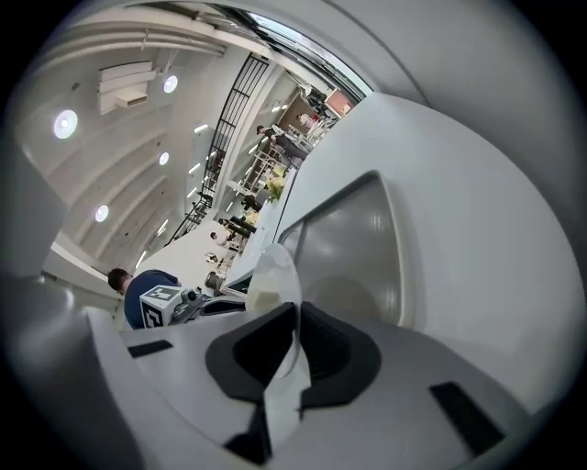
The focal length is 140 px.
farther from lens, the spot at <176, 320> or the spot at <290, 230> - The spot at <290, 230>
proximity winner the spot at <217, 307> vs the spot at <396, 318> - The spot at <396, 318>
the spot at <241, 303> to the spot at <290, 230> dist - 23.0 cm
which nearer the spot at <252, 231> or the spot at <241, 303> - The spot at <241, 303>
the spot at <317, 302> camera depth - 19.2 cm
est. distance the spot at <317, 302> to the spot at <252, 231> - 81.7 cm
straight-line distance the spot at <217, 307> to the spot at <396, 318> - 27.1 cm
